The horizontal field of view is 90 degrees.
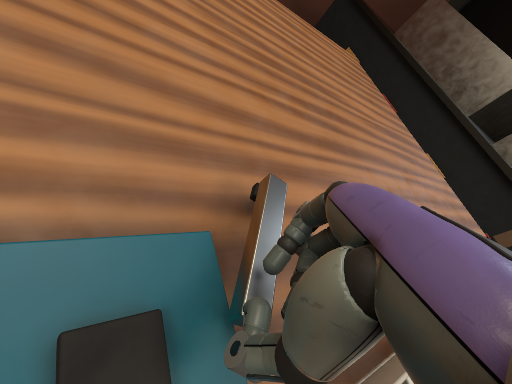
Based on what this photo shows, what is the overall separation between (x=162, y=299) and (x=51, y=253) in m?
0.062

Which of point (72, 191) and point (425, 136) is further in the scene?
point (425, 136)

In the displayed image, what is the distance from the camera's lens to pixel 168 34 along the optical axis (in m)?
0.344

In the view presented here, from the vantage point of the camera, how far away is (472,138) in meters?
1.605

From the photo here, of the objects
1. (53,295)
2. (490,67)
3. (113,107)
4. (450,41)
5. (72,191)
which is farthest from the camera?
(450,41)

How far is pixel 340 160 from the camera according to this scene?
17.77 inches

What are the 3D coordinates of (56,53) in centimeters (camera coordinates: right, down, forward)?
(-17.3, -12.0, 22.2)

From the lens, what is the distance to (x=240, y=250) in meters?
0.224

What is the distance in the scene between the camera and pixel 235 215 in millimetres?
242

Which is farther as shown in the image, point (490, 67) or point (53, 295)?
point (490, 67)

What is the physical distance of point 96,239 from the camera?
0.482 feet

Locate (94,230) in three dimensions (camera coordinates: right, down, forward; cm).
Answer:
(-10.4, 2.5, 16.5)

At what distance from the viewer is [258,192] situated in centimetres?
23.5

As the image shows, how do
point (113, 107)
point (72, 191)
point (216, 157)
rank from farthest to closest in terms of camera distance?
point (216, 157) > point (113, 107) > point (72, 191)

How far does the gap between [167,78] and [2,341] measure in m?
0.267

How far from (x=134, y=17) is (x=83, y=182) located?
25.6 cm

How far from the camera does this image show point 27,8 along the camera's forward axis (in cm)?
23.0

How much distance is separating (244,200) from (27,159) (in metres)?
0.168

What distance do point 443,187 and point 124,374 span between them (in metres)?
0.944

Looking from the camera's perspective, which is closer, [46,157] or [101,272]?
[101,272]

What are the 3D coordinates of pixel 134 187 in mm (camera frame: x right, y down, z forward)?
(-94, -3, 198)

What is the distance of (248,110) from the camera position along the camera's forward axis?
0.359m

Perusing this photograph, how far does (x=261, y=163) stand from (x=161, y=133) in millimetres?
119
